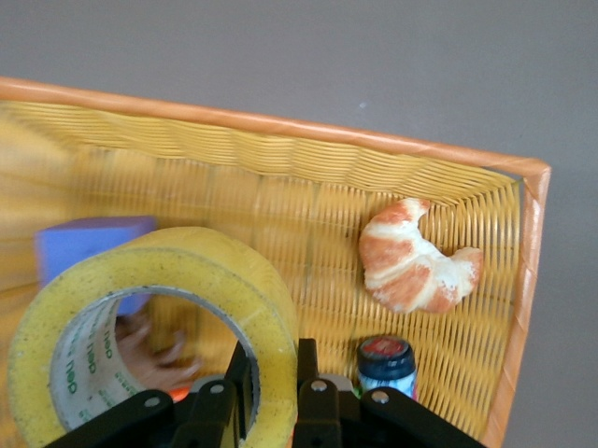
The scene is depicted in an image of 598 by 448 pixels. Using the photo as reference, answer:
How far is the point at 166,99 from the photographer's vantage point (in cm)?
29.5

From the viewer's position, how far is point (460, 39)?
11.88 inches

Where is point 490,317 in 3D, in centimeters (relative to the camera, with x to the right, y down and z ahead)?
(15.1, 7.4, 28.7)

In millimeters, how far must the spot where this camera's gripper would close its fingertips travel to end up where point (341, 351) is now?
179

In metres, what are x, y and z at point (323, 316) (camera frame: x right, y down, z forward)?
(0.020, 0.081, 0.321)

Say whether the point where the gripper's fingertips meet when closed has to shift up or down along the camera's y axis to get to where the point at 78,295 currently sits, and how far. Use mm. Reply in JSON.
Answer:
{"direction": "up", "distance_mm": 35}

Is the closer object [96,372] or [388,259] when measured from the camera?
[96,372]

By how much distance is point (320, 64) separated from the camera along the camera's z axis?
297 millimetres

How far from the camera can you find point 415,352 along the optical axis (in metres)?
0.330

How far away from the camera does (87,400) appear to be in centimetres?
14.8

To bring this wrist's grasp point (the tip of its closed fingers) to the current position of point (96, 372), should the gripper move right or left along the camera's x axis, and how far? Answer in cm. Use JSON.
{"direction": "left", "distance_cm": 7.9}

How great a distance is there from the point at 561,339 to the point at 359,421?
33.0 cm

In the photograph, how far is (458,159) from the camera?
0.796ft

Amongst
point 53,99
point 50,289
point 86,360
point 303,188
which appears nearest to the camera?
point 50,289

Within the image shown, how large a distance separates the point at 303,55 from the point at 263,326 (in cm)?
24.3

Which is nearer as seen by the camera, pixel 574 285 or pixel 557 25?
pixel 557 25

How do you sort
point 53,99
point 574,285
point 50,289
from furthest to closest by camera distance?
point 574,285 → point 53,99 → point 50,289

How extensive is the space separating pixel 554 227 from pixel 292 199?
23.9 centimetres

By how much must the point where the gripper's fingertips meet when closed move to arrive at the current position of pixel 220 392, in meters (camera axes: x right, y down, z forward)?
(-0.015, -0.006, -0.049)

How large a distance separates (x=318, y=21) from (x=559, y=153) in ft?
0.783

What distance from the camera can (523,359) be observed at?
34.0 centimetres

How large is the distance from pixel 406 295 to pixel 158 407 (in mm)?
206

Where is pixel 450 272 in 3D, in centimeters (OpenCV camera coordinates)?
(11.5, 3.6, 27.6)

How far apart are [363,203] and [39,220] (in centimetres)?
25.2

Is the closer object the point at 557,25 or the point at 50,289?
the point at 50,289

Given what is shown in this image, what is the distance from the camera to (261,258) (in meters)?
0.177

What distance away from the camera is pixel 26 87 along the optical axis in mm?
219
